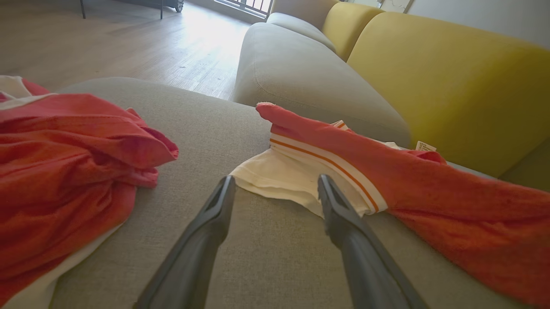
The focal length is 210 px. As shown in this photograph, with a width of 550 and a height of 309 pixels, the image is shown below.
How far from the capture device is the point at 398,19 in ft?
3.198

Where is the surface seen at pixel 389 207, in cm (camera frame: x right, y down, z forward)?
(12.6, 6.5, 22.7)

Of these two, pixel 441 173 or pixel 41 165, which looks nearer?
pixel 41 165

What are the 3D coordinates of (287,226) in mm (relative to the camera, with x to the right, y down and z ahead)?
(13, 73, 193)

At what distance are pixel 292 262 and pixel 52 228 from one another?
0.521 feet

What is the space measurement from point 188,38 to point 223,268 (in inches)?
70.72

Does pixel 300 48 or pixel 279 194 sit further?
pixel 300 48

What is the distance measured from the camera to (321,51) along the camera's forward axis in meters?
1.084

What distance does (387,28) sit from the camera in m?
1.020

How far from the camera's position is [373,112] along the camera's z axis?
65.1cm

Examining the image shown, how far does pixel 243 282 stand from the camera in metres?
0.149

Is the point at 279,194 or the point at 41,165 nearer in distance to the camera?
the point at 41,165

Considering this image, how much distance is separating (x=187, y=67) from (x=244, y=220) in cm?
125.4

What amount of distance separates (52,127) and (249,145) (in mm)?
179

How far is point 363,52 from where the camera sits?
3.864 ft

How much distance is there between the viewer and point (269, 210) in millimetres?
201

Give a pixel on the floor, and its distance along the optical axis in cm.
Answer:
(202,43), 160.6 cm

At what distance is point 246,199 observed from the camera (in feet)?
0.664
